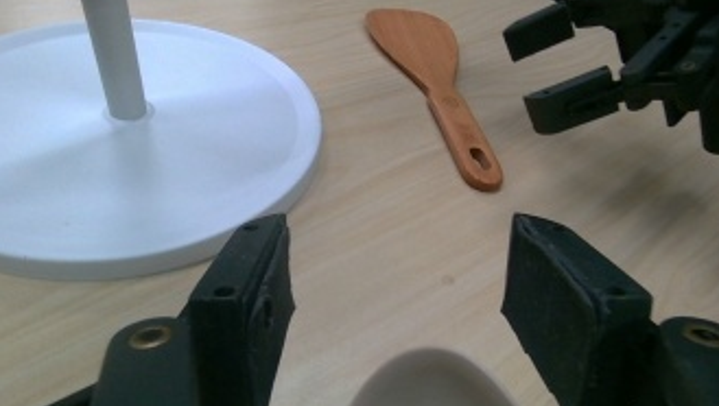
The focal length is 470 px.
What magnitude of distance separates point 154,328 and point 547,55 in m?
0.43

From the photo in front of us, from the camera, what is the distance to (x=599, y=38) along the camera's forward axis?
471 mm

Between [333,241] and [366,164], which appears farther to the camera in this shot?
[366,164]

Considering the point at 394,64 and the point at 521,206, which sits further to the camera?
the point at 394,64

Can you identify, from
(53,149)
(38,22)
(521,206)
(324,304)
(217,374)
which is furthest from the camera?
(38,22)

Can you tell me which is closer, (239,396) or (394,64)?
(239,396)

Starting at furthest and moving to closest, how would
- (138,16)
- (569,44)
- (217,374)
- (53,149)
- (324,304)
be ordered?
1. (569,44)
2. (138,16)
3. (53,149)
4. (324,304)
5. (217,374)

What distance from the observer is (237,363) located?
0.07 meters

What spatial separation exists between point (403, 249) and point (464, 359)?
0.06 metres

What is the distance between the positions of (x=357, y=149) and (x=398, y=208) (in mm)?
50

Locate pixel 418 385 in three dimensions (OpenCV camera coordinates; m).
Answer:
(0.023, 0.071, 0.180)

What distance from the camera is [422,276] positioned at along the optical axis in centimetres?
21.9

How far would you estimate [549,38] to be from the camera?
30.8 centimetres

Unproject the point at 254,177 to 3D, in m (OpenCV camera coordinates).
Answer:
(-0.052, -0.012, 0.233)

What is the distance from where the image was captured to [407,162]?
27.7 centimetres

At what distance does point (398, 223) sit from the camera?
241 mm

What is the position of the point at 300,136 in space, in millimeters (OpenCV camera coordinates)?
(-32, -36, 260)

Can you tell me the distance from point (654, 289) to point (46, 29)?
378 millimetres

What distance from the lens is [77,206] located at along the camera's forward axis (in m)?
0.20

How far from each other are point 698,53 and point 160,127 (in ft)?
0.83

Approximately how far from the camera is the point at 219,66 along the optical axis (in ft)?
0.98

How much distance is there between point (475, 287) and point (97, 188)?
17.8cm

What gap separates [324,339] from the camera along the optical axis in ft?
0.62
